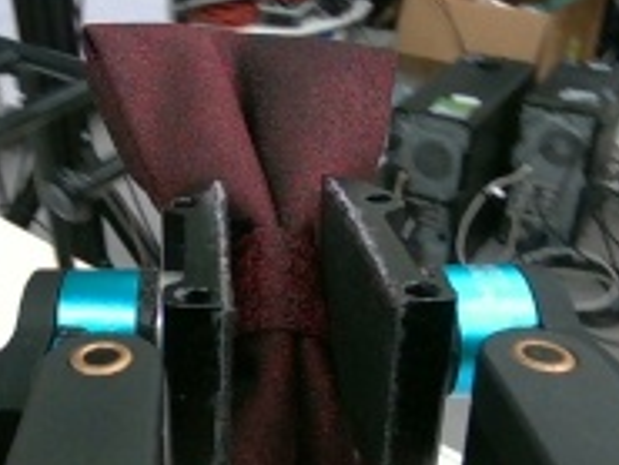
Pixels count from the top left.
What is the distance between the camera and the spot at pixel x=587, y=262? Use a full sentence.
Along the camera's viewing axis, the spot at pixel x=587, y=262 is 1602 mm out.
Depth estimate for the spot at pixel x=593, y=81, please. Use a full sentence.
The distance from the camera to the spot at pixel x=593, y=81 is 1648 mm.
From where this photo was taken, how far away is the spot at pixel x=359, y=215? Use a full sentence.
The camera is separated from the spot at pixel x=359, y=215 by 93 mm.
